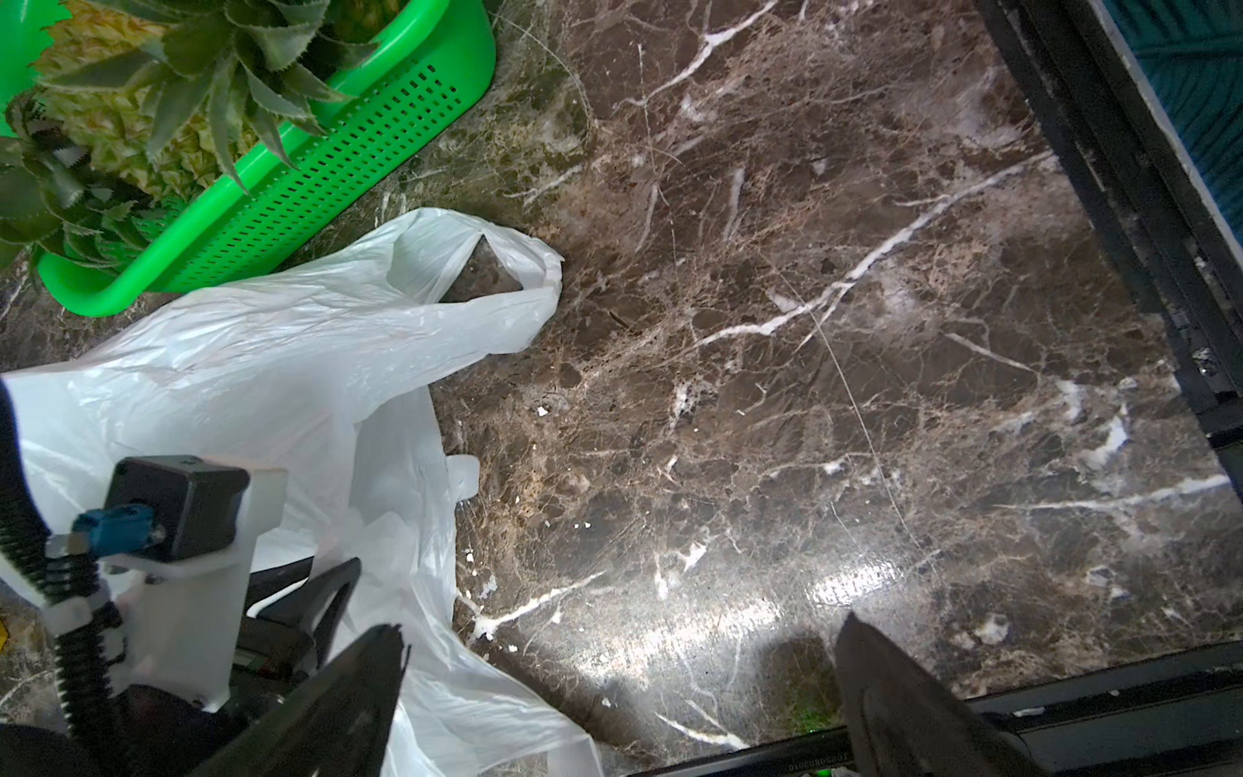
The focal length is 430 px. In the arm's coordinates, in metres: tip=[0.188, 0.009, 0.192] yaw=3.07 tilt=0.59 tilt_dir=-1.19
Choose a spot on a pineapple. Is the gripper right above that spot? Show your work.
Pineapple: at (105, 125)
Going straight down, the gripper lands at: (701, 505)
Gap right in the image ≈ -0.348 m
Gap up in the image ≈ 0.215 m
Image right, in the arm's axes = (cos(yaw), sin(yaw)) = (cos(3.07), sin(3.07)) = (-0.997, 0.072)
Image up, in the arm's axes = (-sin(yaw), cos(yaw)) = (-0.072, -0.997)
Move = gap right · image right + gap up · image up = -0.348 · (-0.997, 0.072) + 0.215 · (-0.072, -0.997) = (0.331, -0.239) m
Target = tip + move = (0.188, 0.009) + (0.331, -0.239) = (0.519, -0.230) m
Distance to move = √(0.331² + (-0.239)²) = 0.408 m
Lined up (within 0.02 m)? 0.408 ≥ 0.02, so no
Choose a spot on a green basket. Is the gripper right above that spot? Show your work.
Green basket: at (425, 76)
Going straight down, the gripper lands at: (701, 505)
Gap right in the image ≈ -0.161 m
Gap up in the image ≈ 0.244 m
Image right, in the arm's axes = (cos(yaw), sin(yaw)) = (cos(3.07), sin(3.07)) = (-0.997, 0.072)
Image up, in the arm's axes = (-sin(yaw), cos(yaw)) = (-0.072, -0.997)
Move = gap right · image right + gap up · image up = -0.161 · (-0.997, 0.072) + 0.244 · (-0.072, -0.997) = (0.143, -0.255) m
Target = tip + move = (0.188, 0.009) + (0.143, -0.255) = (0.331, -0.246) m
Distance to move = √(0.143² + (-0.255)²) = 0.292 m
Lined up (within 0.02 m)? 0.292 ≥ 0.02, so no
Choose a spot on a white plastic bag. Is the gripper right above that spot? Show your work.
White plastic bag: at (261, 335)
Going straight down, the gripper lands at: (701, 505)
Gap right in the image ≈ -0.250 m
Gap up in the image ≈ 0.093 m
Image right, in the arm's axes = (cos(yaw), sin(yaw)) = (cos(3.07), sin(3.07)) = (-0.997, 0.072)
Image up, in the arm's axes = (-sin(yaw), cos(yaw)) = (-0.072, -0.997)
Move = gap right · image right + gap up · image up = -0.250 · (-0.997, 0.072) + 0.093 · (-0.072, -0.997) = (0.243, -0.111) m
Target = tip + move = (0.188, 0.009) + (0.243, -0.111) = (0.431, -0.102) m
Distance to move = √(0.243² + (-0.111)²) = 0.267 m
Lined up (within 0.02 m)? 0.267 ≥ 0.02, so no
